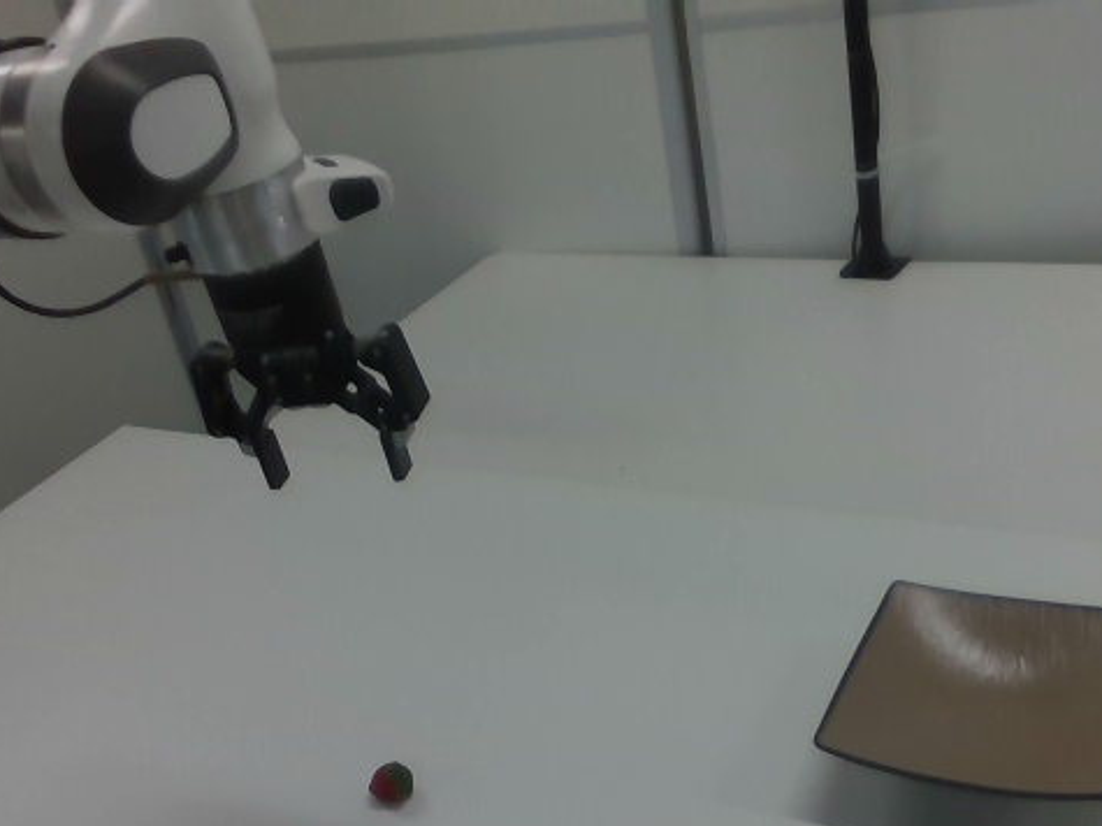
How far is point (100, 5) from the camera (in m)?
0.73
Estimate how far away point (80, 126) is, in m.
0.70
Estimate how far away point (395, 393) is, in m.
0.90
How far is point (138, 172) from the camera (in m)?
0.71
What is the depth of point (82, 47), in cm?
71.5
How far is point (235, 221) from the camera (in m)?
0.81
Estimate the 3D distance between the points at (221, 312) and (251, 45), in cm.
16.0
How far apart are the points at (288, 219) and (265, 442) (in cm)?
17.7
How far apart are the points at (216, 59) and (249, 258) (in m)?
0.11
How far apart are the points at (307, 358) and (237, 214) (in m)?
0.11
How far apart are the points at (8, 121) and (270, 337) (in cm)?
19.8
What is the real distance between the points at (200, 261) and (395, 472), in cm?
18.6
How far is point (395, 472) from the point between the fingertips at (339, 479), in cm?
4.9
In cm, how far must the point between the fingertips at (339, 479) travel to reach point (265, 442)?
5.5
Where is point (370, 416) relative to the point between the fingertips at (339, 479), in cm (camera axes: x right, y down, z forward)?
2.8, -3.8, -5.0
